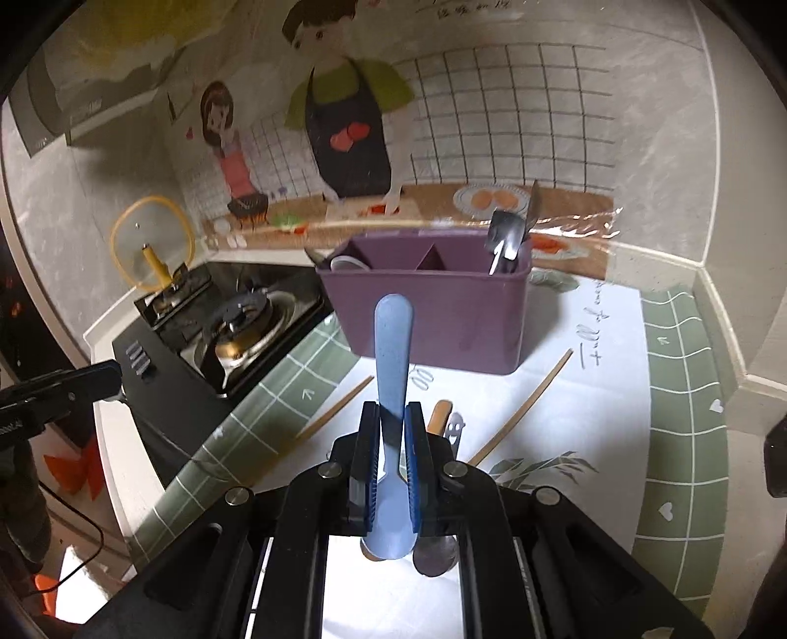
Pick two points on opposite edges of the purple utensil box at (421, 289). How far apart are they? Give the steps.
Real size ~ 13.3 cm
Endpoints: (417, 362), (426, 229)
Size in the image = sqrt((426 - 417)**2 + (362 - 229)**2) = 133 px
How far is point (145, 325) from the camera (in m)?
0.584
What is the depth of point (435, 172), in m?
0.387
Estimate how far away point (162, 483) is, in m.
0.231
